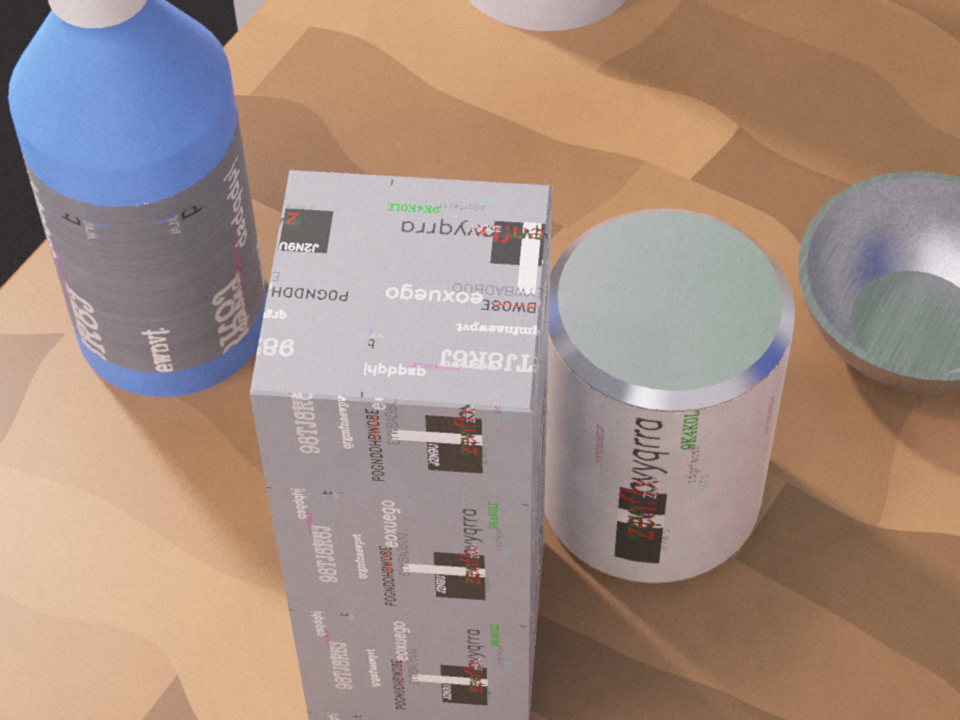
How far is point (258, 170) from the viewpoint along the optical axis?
79.9 cm

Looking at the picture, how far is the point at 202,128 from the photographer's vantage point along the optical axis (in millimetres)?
647

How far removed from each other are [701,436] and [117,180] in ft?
0.629

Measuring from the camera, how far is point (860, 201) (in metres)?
0.751

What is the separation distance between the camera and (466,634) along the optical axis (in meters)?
0.612

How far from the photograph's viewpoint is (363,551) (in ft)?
1.894

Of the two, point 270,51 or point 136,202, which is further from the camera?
point 270,51

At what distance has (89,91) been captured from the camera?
631 millimetres

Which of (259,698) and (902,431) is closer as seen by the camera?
(259,698)

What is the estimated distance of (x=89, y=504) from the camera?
0.716 m

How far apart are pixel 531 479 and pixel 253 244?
21.2 centimetres

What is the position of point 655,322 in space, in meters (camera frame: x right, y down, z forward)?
(0.051, -0.011, 0.621)

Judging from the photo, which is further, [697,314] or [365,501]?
[697,314]

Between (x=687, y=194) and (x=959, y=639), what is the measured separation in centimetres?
20.0

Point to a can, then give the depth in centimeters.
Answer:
(662,392), 60.7 centimeters

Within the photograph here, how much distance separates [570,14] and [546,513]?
0.226 m

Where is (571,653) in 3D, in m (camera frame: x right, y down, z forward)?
(0.029, 0.094, 0.682)

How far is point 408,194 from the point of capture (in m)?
0.552
